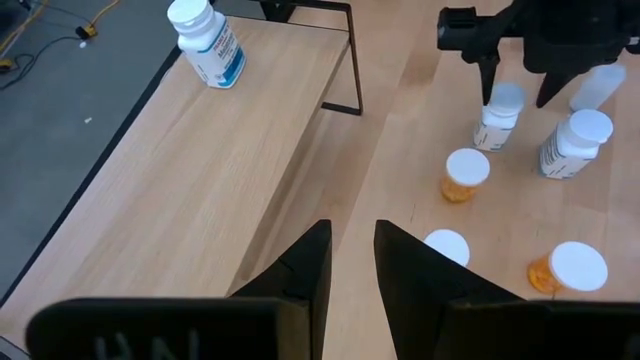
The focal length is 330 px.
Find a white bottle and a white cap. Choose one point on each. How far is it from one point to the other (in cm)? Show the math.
White bottle: at (207, 41), depth ≈ 31.2 cm
White cap: at (576, 261), depth ≈ 29.9 cm
Gap across the image ≈ 40.7 cm
Depth gap = 31.2 - 29.9 = 1.3 cm
Total distance = √(gap across the image² + depth gap²) = √(40.7² + 1.3²) = 40.7 cm
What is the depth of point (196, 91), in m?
0.359
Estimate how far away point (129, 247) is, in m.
0.288
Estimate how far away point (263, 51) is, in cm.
37.2
